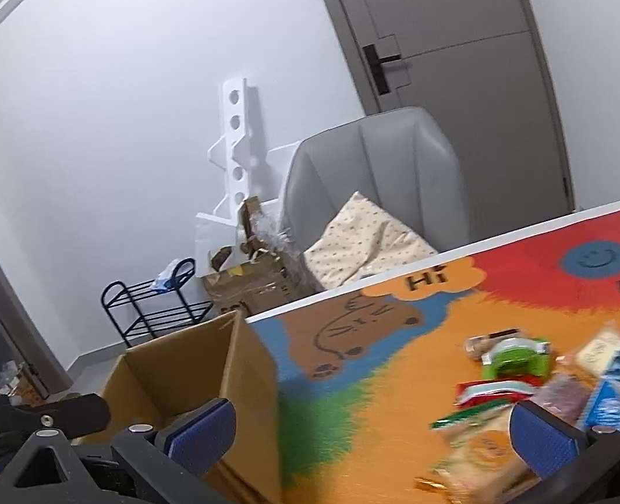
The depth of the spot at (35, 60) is 6 feet.
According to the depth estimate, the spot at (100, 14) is 6 feet from the camera.
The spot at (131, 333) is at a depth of 8 feet.
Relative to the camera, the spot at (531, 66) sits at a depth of 6 feet.
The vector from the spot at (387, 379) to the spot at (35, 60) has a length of 9 feet.
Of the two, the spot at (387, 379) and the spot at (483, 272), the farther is the spot at (483, 272).
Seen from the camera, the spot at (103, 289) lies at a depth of 8 feet.
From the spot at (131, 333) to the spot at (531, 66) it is 9 feet.
